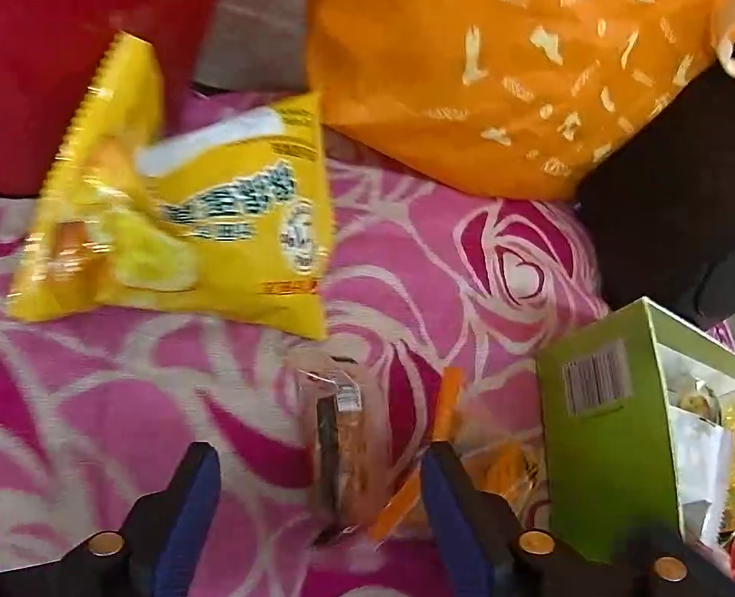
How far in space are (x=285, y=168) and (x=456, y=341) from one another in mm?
108

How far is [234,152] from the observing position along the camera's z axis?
13.5 centimetres

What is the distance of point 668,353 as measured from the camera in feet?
0.782

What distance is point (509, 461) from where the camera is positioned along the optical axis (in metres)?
0.164

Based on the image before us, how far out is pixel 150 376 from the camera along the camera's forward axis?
0.432 feet

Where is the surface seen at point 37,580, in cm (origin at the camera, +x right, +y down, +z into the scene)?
(-6.0, 5.1, 6.0)

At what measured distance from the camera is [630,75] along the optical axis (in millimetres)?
210

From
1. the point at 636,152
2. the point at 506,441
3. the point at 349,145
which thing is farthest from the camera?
the point at 636,152

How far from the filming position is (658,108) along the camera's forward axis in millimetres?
241

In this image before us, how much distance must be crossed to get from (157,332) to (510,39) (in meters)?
0.172

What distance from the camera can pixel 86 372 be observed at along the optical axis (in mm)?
120

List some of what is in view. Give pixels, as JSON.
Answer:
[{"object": "small clear-wrapped snack", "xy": [342, 465]}]

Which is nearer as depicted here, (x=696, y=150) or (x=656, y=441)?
(x=656, y=441)

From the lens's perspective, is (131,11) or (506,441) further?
(506,441)

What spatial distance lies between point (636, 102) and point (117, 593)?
0.315 meters

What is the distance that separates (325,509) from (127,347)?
0.270ft

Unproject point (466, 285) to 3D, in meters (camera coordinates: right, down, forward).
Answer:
(0.048, -0.007, 0.226)

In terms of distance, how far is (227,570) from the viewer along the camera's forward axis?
0.384 ft
